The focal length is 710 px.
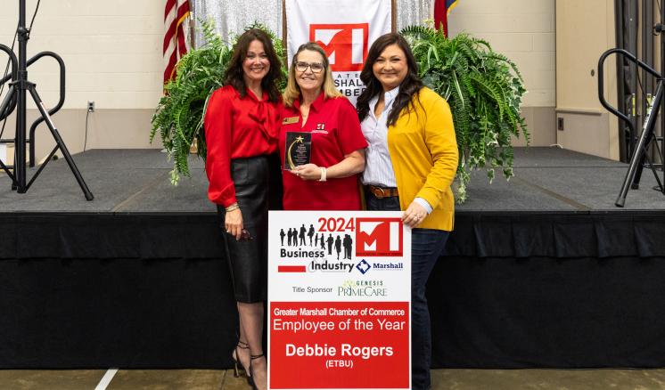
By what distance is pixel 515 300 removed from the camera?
2.97 meters

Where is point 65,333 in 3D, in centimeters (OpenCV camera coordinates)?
(-114, 59, 302)

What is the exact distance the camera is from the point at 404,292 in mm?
2484

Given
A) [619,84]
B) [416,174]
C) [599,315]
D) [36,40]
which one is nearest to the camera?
[416,174]

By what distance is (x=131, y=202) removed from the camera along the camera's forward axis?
3318 millimetres

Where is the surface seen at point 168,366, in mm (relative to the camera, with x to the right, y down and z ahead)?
(-708, 739, 3039)

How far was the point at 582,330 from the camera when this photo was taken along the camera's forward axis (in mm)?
2971

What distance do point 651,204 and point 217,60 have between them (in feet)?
6.67

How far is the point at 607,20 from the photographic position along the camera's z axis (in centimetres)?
603

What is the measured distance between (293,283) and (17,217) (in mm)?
1312

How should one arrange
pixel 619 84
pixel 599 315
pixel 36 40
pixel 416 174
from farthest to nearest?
pixel 36 40, pixel 619 84, pixel 599 315, pixel 416 174

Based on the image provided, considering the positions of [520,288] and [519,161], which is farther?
[519,161]

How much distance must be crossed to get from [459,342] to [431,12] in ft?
16.2

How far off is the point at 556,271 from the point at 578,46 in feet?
14.6

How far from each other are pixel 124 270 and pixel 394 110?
136 centimetres

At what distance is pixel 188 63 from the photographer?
3.17 metres

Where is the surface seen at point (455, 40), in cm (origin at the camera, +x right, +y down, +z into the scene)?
(56, -70, 318)

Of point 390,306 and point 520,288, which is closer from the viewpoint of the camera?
point 390,306

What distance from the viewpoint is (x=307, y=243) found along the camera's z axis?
2.46 metres

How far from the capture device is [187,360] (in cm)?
304

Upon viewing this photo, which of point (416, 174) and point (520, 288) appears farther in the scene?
point (520, 288)

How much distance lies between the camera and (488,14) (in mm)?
7461

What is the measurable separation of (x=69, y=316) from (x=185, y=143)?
35.1 inches
